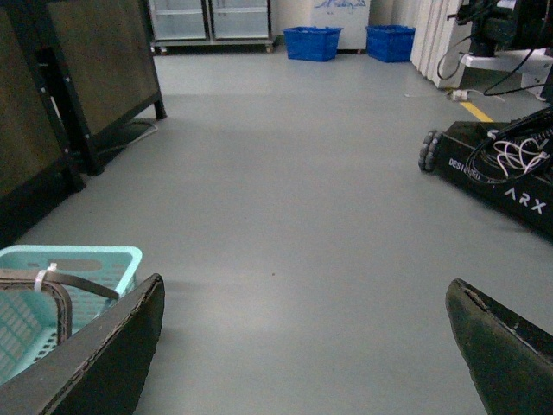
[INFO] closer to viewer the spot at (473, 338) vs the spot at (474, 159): spot at (473, 338)
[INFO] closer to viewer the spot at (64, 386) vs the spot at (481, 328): spot at (64, 386)
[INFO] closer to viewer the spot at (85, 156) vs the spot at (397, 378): spot at (397, 378)
